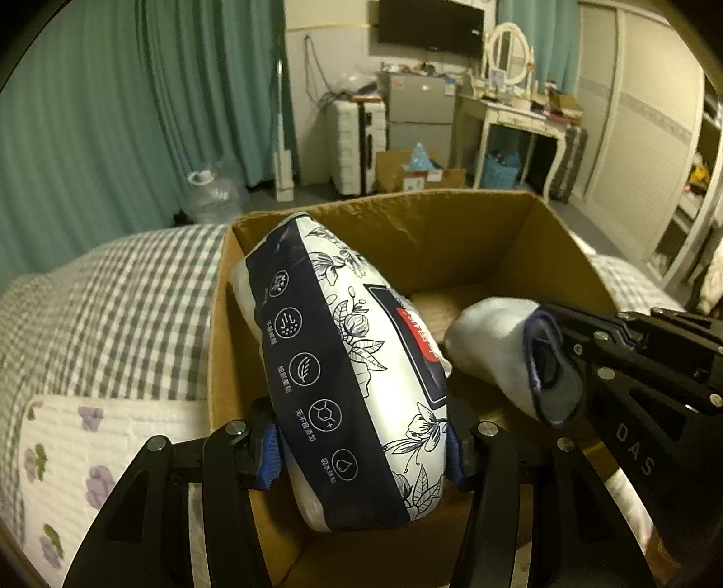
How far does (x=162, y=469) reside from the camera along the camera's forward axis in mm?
51

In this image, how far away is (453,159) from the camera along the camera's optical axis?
5.796 feet

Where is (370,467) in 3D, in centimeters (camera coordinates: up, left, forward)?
(-4.5, -0.3, 6.8)

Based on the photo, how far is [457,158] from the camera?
1749 mm

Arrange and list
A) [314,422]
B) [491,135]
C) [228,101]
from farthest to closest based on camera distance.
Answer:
[491,135]
[228,101]
[314,422]

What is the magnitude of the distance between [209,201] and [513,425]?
4.733 feet

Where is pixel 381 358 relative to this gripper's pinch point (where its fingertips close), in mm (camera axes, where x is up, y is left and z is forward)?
(19, -7, -51)

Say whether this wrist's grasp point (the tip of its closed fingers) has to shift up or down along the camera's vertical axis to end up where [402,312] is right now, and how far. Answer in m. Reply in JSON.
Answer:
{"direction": "up", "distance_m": 0.032}

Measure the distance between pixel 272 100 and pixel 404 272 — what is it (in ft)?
6.14

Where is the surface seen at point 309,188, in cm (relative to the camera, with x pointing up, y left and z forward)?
(80.6, 34.8, 181.6)

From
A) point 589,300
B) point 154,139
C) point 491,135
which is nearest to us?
point 589,300

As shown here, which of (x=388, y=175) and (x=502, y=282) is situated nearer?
(x=502, y=282)

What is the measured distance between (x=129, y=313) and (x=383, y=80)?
1.58 meters

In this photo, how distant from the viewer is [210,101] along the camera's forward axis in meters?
1.27

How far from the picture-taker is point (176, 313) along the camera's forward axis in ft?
0.76

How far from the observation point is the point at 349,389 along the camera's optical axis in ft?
0.25

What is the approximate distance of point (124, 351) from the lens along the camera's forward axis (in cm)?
20.5

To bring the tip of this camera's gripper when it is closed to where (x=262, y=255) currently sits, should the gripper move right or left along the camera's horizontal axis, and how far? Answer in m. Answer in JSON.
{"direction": "left", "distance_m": 0.039}

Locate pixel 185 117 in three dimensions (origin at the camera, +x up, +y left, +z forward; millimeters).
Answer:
(1252, 1162, 1283)

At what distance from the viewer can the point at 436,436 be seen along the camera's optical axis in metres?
0.07

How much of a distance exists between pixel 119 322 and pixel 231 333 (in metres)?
0.22

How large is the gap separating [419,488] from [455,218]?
16.8 cm

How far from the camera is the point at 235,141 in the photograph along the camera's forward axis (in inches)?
60.87

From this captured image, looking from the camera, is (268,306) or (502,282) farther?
(502,282)

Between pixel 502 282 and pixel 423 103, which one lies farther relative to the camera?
pixel 423 103

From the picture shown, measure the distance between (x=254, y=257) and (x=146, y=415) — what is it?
189 millimetres

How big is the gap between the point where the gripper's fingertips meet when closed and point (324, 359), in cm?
5.4
